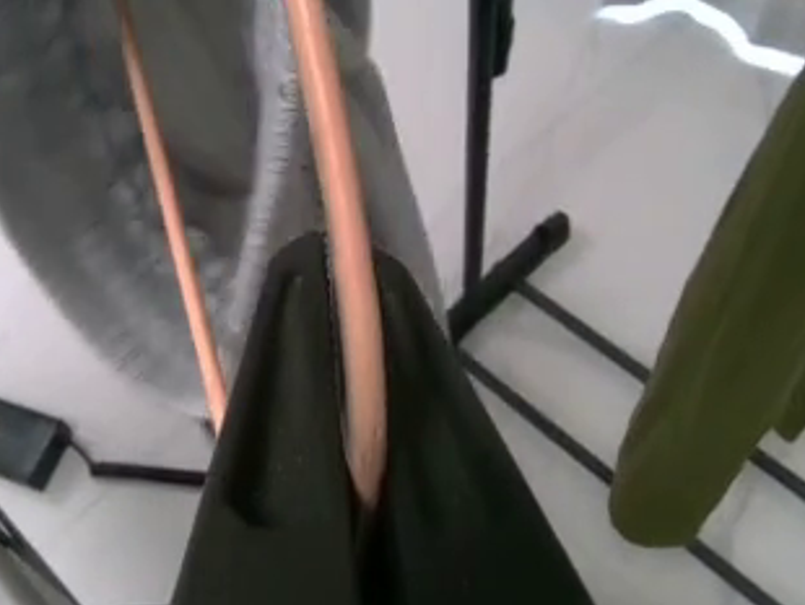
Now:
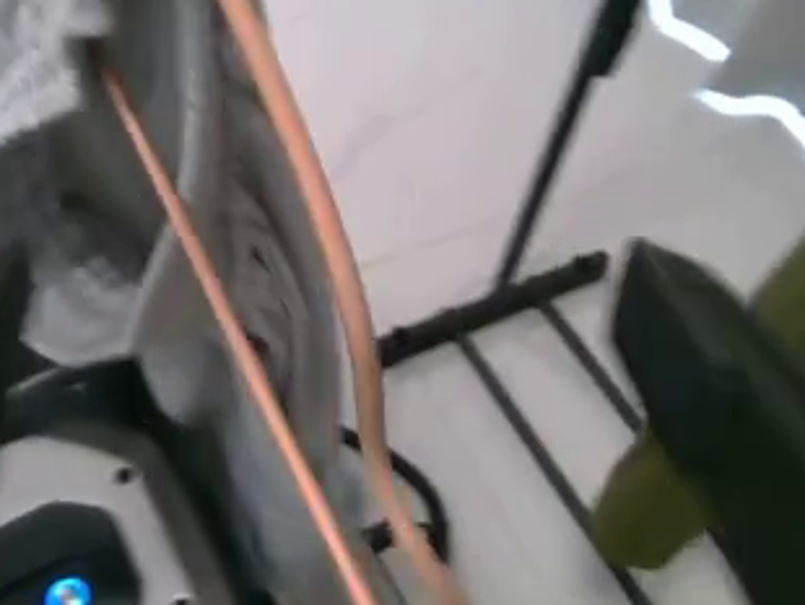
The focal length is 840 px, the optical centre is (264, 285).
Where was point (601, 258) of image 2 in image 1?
[560, 219]
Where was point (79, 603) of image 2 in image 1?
out of view
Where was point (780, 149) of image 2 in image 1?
[694, 41]
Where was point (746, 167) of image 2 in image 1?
[669, 72]
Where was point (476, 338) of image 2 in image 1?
[467, 346]
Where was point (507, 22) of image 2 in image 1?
[391, 4]
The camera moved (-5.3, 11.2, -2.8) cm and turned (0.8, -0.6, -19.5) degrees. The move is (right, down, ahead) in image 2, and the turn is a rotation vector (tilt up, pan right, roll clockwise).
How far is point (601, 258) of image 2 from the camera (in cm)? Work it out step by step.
In image 1: (560, 219)
Lens distortion: small
Without the rotation = (560, 219) rotated by (-0.8, 0.6, 19.5) degrees = (573, 335)
Shift in y = 335 - 258 = 77 px
Pixels from centre = 335 - 285 = 50 px
Depth = (focal length × move down - pixels from centre × move ahead) / shift = (840 × 11.2 - 50 × (-2.8)) / 77 = (9408 - (-140)) / 77 = 9548 / 77 = 124.0 cm
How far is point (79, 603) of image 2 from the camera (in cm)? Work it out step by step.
In image 1: out of view, so can't triangulate
Estimated depth ≈ 33.7 cm
